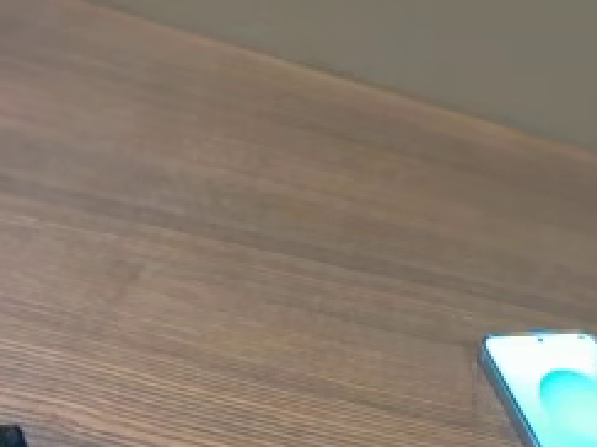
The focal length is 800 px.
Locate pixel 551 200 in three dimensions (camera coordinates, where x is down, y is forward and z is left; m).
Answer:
(-0.016, 0.540, -0.178)

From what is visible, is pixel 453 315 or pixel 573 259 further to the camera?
pixel 573 259

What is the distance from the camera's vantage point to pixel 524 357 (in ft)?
1.25

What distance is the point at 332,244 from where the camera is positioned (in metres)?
0.44

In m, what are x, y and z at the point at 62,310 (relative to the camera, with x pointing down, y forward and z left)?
(0.036, 0.354, 0.096)

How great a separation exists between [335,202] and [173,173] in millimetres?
92

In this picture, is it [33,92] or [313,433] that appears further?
[33,92]

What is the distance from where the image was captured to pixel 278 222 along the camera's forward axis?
44.2 centimetres

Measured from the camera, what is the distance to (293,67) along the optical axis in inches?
24.30

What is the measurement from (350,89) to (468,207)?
15.6 centimetres

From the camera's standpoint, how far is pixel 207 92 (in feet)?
1.81

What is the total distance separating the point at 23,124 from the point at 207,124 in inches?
4.12

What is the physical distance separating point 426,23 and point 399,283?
0.833 feet

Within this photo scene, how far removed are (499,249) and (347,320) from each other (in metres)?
0.13

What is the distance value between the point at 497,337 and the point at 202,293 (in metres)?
0.14

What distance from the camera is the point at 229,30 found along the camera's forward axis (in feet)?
2.04

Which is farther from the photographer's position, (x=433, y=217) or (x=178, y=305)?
(x=433, y=217)

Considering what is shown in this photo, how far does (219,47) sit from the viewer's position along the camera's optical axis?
61.5 centimetres

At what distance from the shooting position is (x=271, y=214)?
446mm

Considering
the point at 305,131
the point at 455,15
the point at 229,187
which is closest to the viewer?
the point at 229,187

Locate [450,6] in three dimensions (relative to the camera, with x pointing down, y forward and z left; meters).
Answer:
(-0.162, 0.579, -0.114)

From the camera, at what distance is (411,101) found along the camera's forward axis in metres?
0.62

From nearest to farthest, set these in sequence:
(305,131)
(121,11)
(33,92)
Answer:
1. (33,92)
2. (305,131)
3. (121,11)
